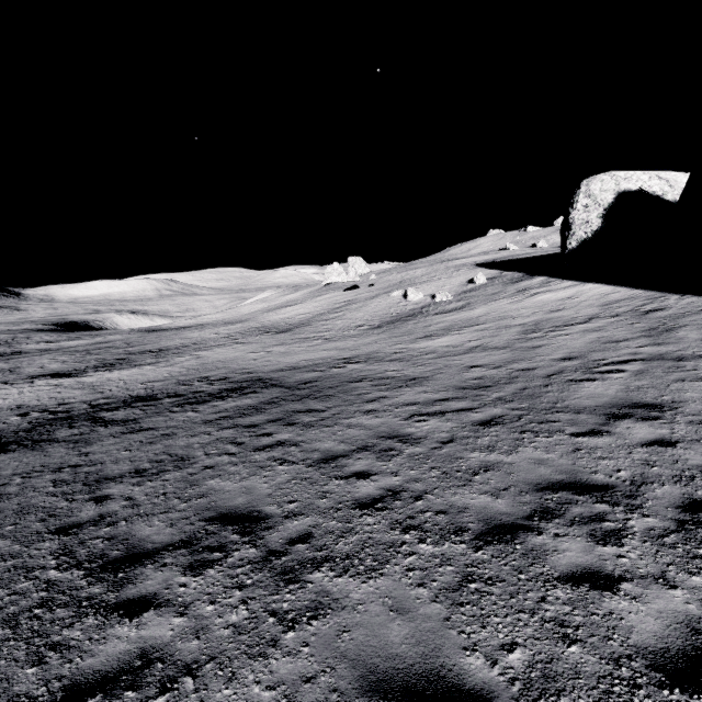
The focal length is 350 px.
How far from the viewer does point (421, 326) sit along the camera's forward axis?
25328 mm

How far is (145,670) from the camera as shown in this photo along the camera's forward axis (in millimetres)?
3785

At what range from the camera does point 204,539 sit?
5922 millimetres

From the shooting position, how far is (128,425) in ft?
44.5

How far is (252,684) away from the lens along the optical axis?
138 inches

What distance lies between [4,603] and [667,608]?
27.6ft

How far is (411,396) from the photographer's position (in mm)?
11766

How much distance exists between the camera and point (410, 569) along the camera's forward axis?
467 cm

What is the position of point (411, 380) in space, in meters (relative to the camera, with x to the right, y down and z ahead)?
(2.38, 1.14, 13.73)

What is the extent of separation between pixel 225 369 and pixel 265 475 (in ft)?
55.6

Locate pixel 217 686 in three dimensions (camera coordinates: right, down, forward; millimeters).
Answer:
(-1344, 3381, 3541)

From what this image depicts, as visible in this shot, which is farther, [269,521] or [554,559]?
[269,521]

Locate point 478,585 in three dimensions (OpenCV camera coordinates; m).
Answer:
(1.56, 2.86, 4.29)

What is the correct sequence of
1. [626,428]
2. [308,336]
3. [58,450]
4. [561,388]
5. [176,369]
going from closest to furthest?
[626,428], [561,388], [58,450], [176,369], [308,336]

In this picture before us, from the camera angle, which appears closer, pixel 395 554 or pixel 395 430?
pixel 395 554

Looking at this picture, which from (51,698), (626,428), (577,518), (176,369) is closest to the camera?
(51,698)

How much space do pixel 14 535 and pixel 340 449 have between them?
658cm

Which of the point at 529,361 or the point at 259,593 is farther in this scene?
the point at 529,361

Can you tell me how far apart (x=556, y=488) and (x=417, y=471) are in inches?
96.3

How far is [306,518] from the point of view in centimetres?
610

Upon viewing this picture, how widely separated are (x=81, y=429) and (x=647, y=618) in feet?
55.9

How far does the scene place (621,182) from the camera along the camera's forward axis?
23.4m

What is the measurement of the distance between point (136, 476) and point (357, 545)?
21.2 feet
